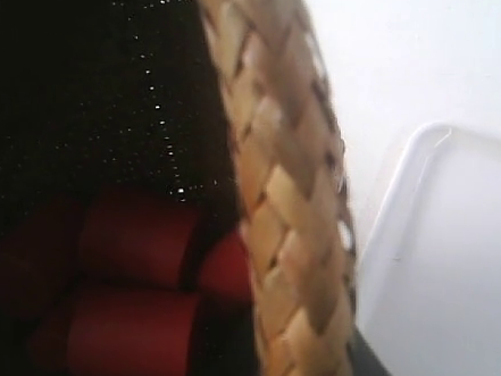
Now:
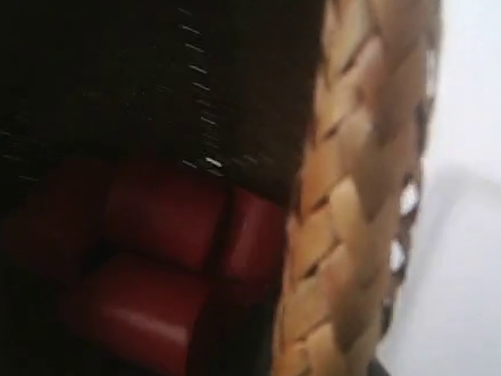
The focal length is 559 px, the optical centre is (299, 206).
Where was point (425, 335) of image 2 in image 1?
[425, 342]
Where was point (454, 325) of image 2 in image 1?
[457, 328]
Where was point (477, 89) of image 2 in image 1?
[463, 68]
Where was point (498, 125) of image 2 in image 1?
[488, 105]
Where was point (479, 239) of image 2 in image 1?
[478, 230]
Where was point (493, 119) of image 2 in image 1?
[483, 99]
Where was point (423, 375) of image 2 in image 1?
out of view
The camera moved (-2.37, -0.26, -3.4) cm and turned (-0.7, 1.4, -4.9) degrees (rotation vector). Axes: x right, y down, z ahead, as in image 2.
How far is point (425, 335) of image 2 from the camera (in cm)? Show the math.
Same point in image 1: (425, 342)
Lens distortion: small
Corrected for the turn = (425, 342) rotated by (0.7, -1.4, 4.9) degrees = (399, 344)
Parallax in x = 399 - 425 = -26 px
Pixels from centre = 399 - 299 = 100 px
Depth = (focal length · move right - pixels from centre · move ahead) / parallax = (559 · (-2.37) - 100 · (-3.4)) / (-26) = (-1324.83 - (-340)) / (-26) = -984.83 / (-26) = 37.9 cm
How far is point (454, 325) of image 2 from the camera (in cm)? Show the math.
Same point in image 1: (457, 328)
Lens distortion: small
Corrected for the turn = (457, 328) rotated by (0.7, -1.4, 4.9) degrees = (431, 332)
Parallax in x = 431 - 454 = -23 px
Pixels from centre = 431 - 299 = 132 px
Depth = (focal length · move right - pixels from centre · move ahead) / parallax = (559 · (-2.37) - 132 · (-3.4)) / (-23) = (-1324.83 - (-448.8)) / (-23) = -876.03 / (-23) = 38.1 cm
